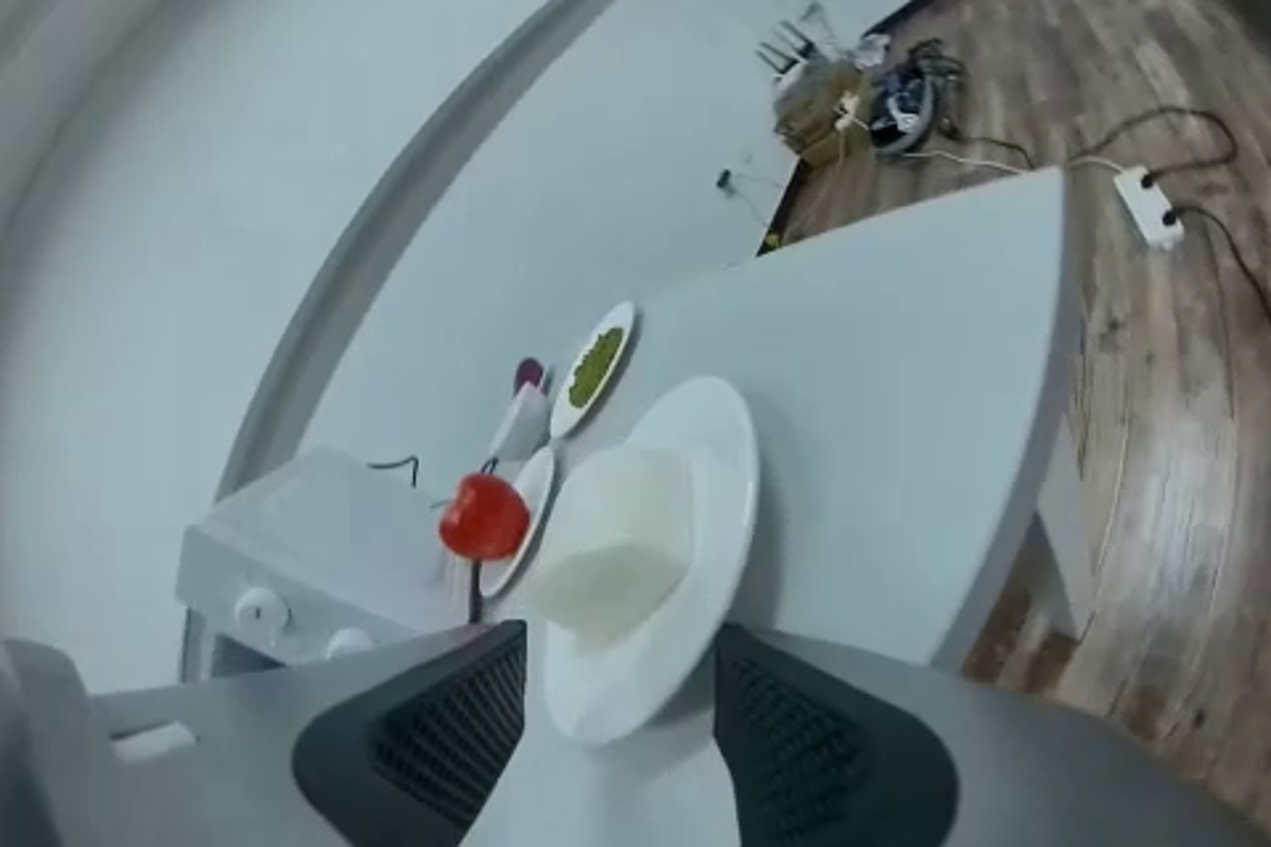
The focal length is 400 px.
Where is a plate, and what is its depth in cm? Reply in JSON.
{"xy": [567, 419], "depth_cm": 38.3}
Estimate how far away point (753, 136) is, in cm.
162.1
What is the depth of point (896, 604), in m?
0.088
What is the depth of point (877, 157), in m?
1.268
